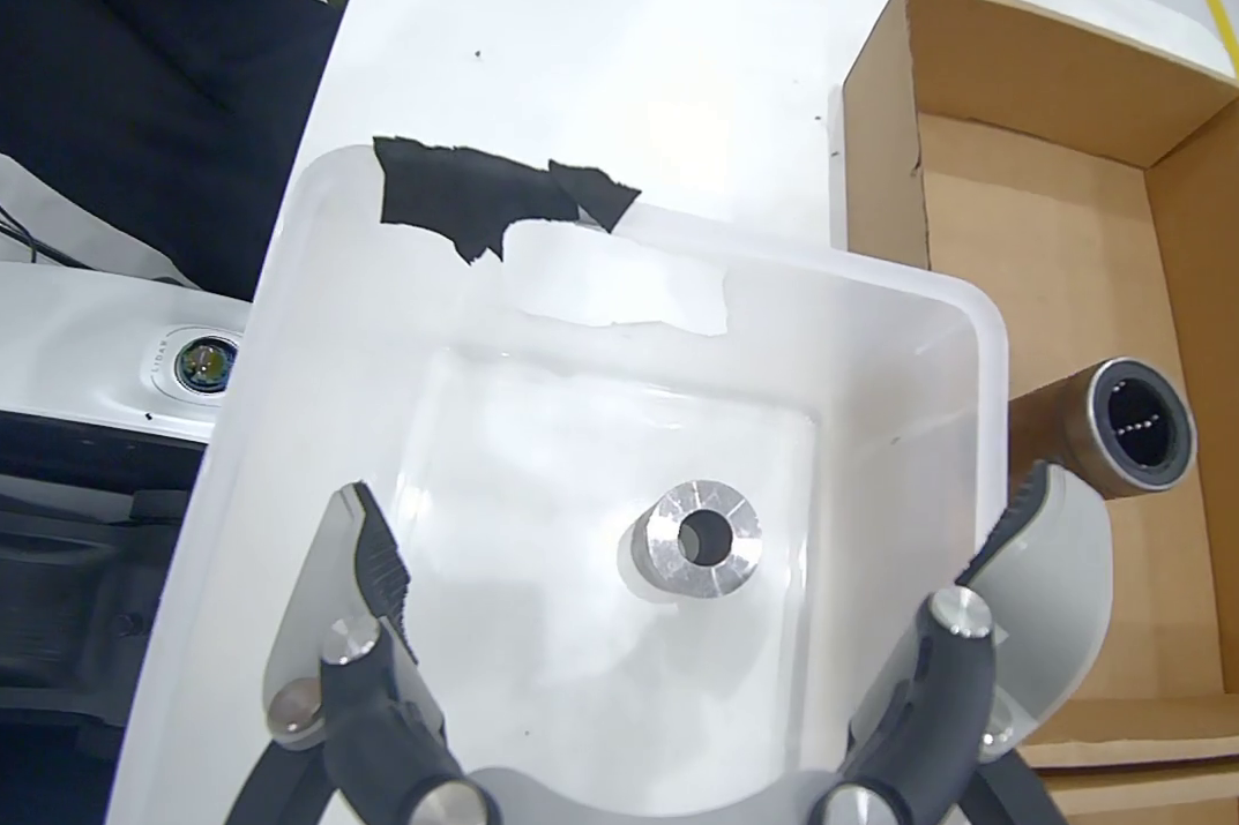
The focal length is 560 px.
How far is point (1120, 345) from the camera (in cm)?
28.6
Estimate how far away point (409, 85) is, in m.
0.255
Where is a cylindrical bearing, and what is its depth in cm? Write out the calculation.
Location: (695, 545)
Edges: (696, 480), (696, 597)
Size in pixels = 597 - 480 = 117 px
True size: about 3.7 cm
Depth = focal length * true size / size in pixels = 560 * 3.7 / 117 = 17.7 cm
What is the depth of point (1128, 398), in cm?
20.4
